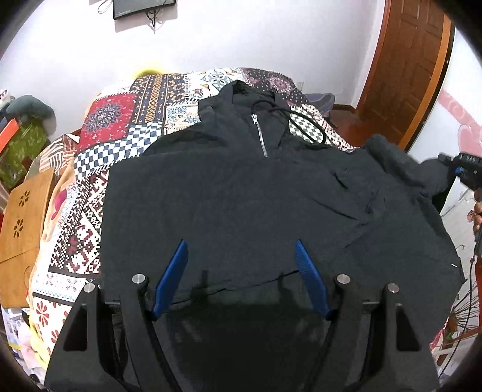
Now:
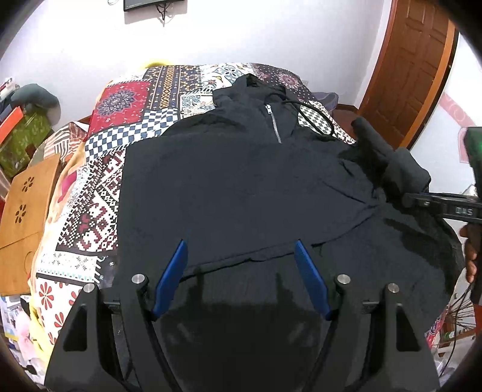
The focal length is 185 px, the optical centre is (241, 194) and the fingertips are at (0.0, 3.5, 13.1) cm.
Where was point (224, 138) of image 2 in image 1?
[203, 156]
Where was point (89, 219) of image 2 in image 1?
[76, 241]
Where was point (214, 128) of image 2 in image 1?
[193, 145]
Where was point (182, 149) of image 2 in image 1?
[160, 170]
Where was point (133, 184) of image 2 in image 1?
[115, 207]
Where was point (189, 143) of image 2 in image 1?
[166, 164]
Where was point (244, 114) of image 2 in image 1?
[227, 126]
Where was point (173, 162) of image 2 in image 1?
[151, 184]
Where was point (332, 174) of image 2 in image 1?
[323, 186]
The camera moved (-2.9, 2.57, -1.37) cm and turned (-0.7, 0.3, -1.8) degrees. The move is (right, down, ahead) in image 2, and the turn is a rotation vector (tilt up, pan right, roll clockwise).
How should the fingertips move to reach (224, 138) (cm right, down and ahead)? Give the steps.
In image 1: (203, 156)
Lens distortion: small
With the camera's turn undone = (203, 156) rotated by (0.7, -0.3, 1.8) degrees = (203, 152)
Shift in x = 203 - 224 = -21 px
Pixels from centre = 203 - 241 = -38 px
Depth = (focal length · move right - pixels from centre · move ahead) / shift = (185 · (-2.9) - (-38) · (-1.37)) / (-21) = (-536.5 - 52.06) / (-21) = -588.56 / (-21) = 28.0 cm
Right of the camera ≈ -2.7 cm
Down from the camera ≈ -8.7 cm
Offset = (right, down, depth) - fingertips = (-2.7, -8.7, 28.0) - (0.0, 3.5, 13.1) = (-2.7, -12.2, 14.9) cm
Is that point where the fingertips would close? no
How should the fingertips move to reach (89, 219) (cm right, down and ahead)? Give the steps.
In image 1: (76, 241)
Lens distortion: too large to triangulate
Estimated depth ≈ 21.0 cm
Right of the camera ≈ -23.3 cm
Down from the camera ≈ 3.9 cm
Offset = (right, down, depth) - fingertips = (-23.3, 3.9, 21.0) - (0.0, 3.5, 13.1) = (-23.3, 0.4, 7.9) cm
Is that point where the fingertips would close? no
